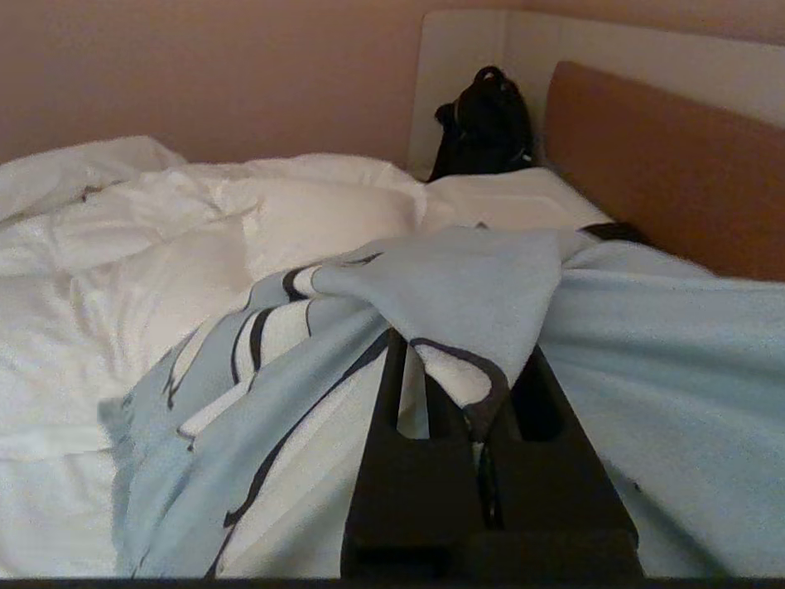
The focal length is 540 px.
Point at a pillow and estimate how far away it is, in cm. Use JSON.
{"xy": [523, 200], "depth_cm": 144.6}
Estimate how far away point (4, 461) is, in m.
0.802
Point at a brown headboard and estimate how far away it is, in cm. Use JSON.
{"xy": [748, 197], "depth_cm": 91.1}
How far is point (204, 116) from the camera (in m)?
1.990
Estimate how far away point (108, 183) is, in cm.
141.0
